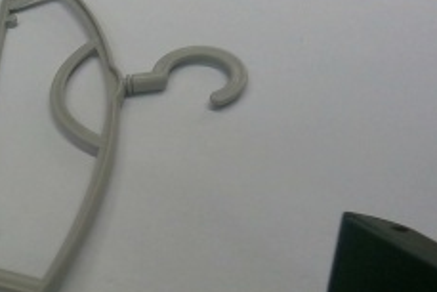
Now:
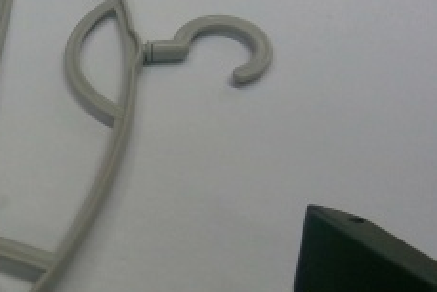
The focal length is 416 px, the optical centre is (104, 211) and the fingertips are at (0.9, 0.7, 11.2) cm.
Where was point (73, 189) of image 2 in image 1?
[61, 217]
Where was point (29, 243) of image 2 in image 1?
[19, 271]
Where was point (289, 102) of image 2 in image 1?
[267, 120]
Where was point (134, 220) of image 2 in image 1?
[121, 243]
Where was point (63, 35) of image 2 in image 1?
[49, 76]
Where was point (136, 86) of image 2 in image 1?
[118, 116]
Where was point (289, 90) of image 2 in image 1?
[266, 109]
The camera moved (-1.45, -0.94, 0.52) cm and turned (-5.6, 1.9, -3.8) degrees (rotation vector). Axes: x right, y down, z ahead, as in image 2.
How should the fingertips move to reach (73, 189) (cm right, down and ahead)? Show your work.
In image 1: (61, 217)
Lens distortion: small
Corrected for the turn = (61, 217) rotated by (5.6, -1.9, 3.8) degrees = (48, 173)
Disparity in x = 48 - 73 = -25 px
Pixels from centre = 48 - 104 = -56 px
Depth = (focal length * move right - pixels from centre * move ahead) / disparity = (416 * (-1.45) - (-56) * 0.52) / (-25) = (-603.2 - (-29.12)) / (-25) = -574.08 / (-25) = 23.0 cm
Right of the camera = (x - centre x) * depth / focal length = (73 - 104) * 23.0 / 416 = -1.7 cm
Down from the camera = (y - centre y) * depth / focal length = (189 - 211) * 23.0 / 416 = -1.2 cm
From the fingertips = (right, down, depth) - fingertips = (-1.7, -1.2, 23.0) - (0.9, 0.7, 11.2) = (-2.6, -1.9, 11.8) cm
Between the fingers? no
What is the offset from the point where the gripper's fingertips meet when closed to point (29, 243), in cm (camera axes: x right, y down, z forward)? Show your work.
In image 1: (19, 271)
Lens distortion: small
Corrected for the turn = (19, 271) rotated by (5.6, -1.9, 3.8) degrees = (3, 224)
Disparity in x = 3 - 29 = -26 px
Pixels from centre = 3 - 104 = -101 px
Depth = (focal length * move right - pixels from centre * move ahead) / disparity = (416 * (-1.45) - (-101) * 0.52) / (-26) = (-603.2 - (-52.52)) / (-26) = -550.68 / (-26) = 21.2 cm
Right of the camera = (x - centre x) * depth / focal length = (29 - 104) * 21.2 / 416 = -3.8 cm
Down from the camera = (y - centre y) * depth / focal length = (243 - 211) * 21.2 / 416 = 1.6 cm
From the fingertips = (right, down, depth) - fingertips = (-3.8, 1.6, 21.2) - (0.9, 0.7, 11.2) = (-4.7, 0.9, 10.0) cm
Between the fingers? no
